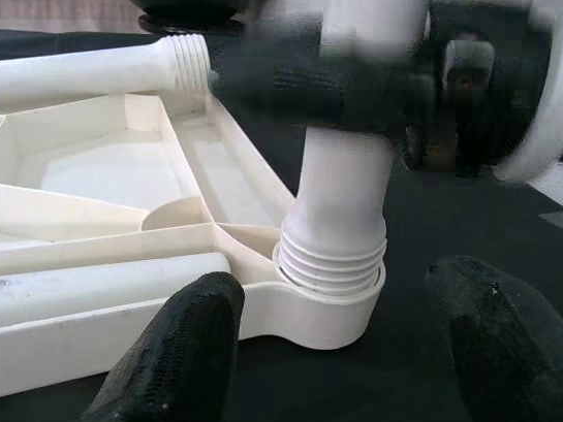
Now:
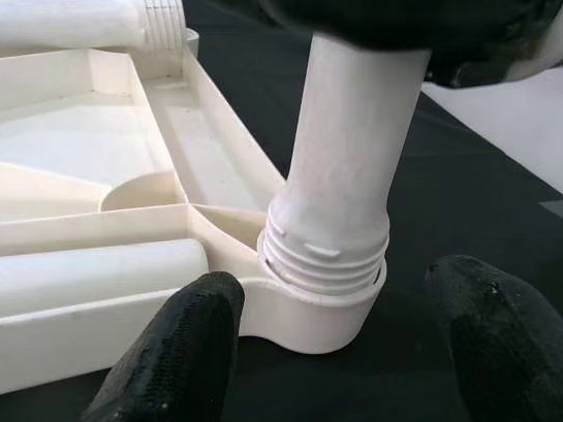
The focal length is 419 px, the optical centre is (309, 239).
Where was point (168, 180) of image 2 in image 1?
[196, 203]
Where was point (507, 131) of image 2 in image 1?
hidden
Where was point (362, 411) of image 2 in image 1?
[367, 397]
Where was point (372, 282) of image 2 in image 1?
[373, 283]
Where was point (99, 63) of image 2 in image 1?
[133, 105]
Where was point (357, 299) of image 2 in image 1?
[360, 298]
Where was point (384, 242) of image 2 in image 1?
[382, 247]
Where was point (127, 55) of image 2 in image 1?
[157, 97]
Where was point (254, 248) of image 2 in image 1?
[270, 257]
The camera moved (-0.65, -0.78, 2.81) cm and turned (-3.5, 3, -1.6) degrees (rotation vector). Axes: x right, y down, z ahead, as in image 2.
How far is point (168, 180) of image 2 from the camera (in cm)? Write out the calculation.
In image 1: (196, 203)
Lens distortion: small
Without the rotation = (196, 203) rotated by (3.5, -3, 1.6) degrees = (173, 173)
Parallax in y = 173 − 180 = -7 px, too small to triangulate
Depth by eye ≈ 20.4 cm
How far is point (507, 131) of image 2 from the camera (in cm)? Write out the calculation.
In image 1: hidden, so can't triangulate
Depth by eye ≈ 40.9 cm
